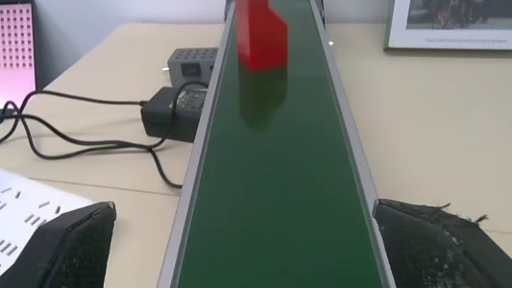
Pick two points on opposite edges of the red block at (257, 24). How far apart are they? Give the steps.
Actual size: about 3.9 cm
Edges: (237, 26), (285, 23)
Size in the image = sqrt((285 - 237)^2 + (26 - 23)^2) = 48 px
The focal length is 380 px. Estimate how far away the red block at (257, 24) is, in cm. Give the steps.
Depth = focal length * actual size / size in the image = 380 * 3.9 / 48 = 30.9 cm
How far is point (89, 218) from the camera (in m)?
0.086
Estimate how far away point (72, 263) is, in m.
0.073
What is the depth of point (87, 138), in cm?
41.2
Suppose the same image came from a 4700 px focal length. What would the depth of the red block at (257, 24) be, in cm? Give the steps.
Depth = focal length * actual size / size in the image = 4700 * 3.9 / 48 = 381.9 cm
